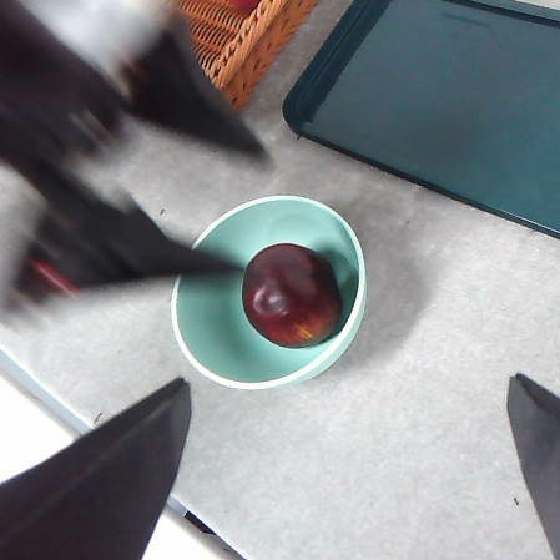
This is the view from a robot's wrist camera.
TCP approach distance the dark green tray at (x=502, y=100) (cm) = 30.5
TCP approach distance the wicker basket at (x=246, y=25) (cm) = 33.9
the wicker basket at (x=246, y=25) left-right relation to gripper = left
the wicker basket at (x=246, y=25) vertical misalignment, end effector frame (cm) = up 8.2
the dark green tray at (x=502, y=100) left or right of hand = right
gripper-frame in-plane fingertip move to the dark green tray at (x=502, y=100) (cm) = right 10.7 / up 3.3
